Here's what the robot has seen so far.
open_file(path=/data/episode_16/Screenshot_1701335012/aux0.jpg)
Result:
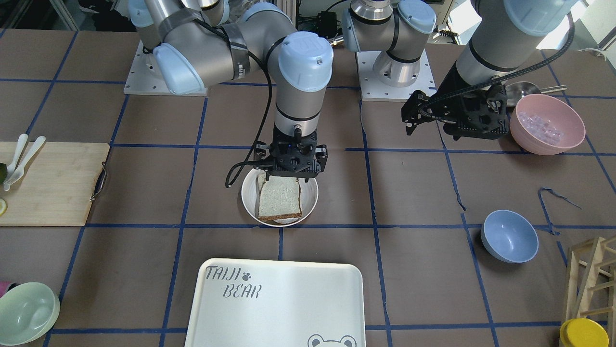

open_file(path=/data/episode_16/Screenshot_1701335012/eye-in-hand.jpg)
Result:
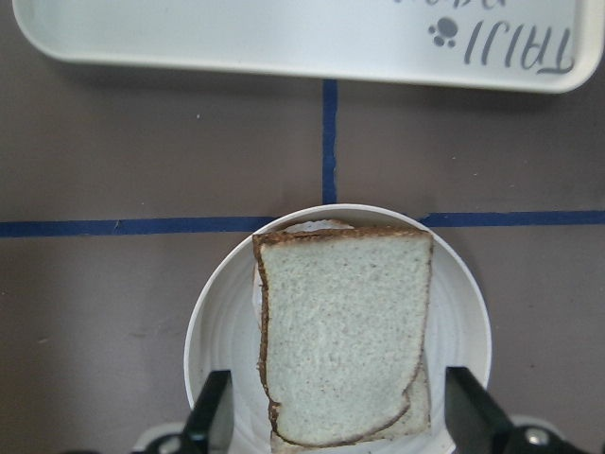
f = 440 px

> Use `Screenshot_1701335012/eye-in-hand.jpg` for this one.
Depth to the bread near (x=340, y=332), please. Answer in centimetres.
approximately 25 centimeters
